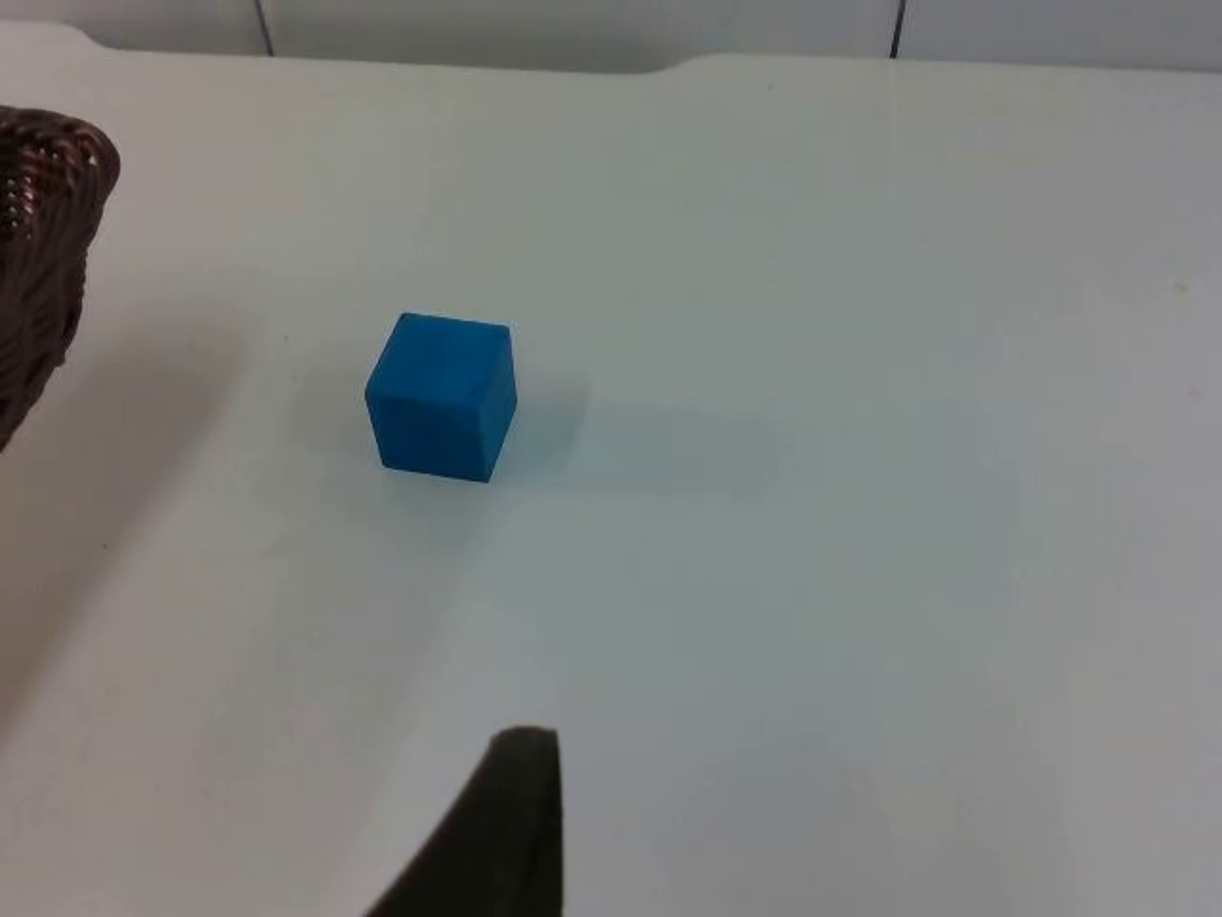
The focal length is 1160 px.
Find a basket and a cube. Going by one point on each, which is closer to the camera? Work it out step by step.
Basket: at (42, 230), depth ~ 37.9 cm
Cube: at (442, 400), depth ~ 47.4 cm
Comparison: 37.9 < 47.4
Closer to the camera: basket
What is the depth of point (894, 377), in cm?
54.4
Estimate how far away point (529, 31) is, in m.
0.741
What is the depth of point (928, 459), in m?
0.511
